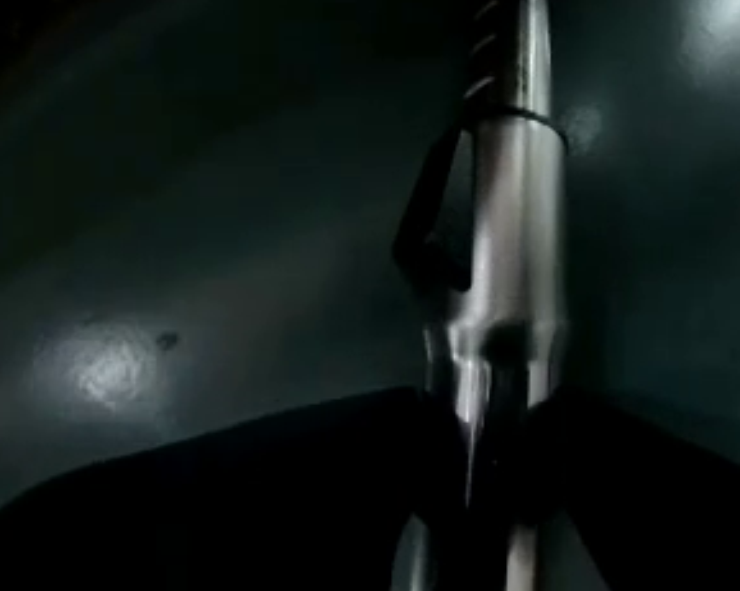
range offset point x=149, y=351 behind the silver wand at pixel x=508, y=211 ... 3.7 cm.
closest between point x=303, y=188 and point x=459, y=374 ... Point x=459, y=374.
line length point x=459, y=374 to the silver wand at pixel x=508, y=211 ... 4.5 cm.
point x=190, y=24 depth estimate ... 15.8 cm.
